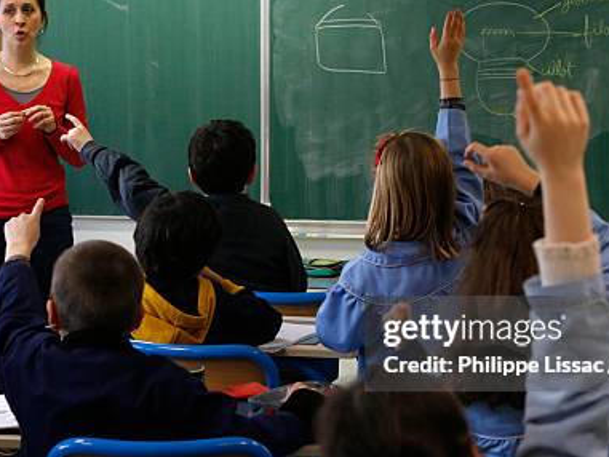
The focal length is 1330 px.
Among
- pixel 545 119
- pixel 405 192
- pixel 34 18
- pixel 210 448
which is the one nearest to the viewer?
pixel 545 119

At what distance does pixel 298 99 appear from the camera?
235 inches

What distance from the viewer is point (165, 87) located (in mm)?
6081

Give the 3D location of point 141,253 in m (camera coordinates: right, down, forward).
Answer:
(-0.41, 0.06, 3.30)

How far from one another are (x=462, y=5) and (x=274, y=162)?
109 cm

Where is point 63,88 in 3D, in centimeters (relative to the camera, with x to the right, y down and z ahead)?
(-88, -51, 486)

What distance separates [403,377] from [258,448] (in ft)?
1.55

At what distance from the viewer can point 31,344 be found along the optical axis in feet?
8.16

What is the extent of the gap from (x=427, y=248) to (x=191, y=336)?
0.65m

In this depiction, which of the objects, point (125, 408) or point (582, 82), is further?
point (582, 82)

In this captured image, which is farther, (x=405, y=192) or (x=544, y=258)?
(x=405, y=192)

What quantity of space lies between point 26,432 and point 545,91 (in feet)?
5.00

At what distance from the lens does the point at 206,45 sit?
6.02m

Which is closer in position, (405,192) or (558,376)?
(558,376)

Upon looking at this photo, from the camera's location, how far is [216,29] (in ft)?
19.7

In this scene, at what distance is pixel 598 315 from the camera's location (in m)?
1.41

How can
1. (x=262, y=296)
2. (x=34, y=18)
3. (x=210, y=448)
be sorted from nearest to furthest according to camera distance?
1. (x=210, y=448)
2. (x=262, y=296)
3. (x=34, y=18)

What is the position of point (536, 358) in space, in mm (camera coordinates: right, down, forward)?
(255, 143, 1469)

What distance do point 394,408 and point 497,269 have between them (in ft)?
3.41

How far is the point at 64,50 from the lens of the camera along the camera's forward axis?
6.14 meters

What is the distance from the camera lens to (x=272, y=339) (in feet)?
11.9

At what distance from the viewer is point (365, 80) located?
19.3 ft

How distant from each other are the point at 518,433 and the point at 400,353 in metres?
0.35
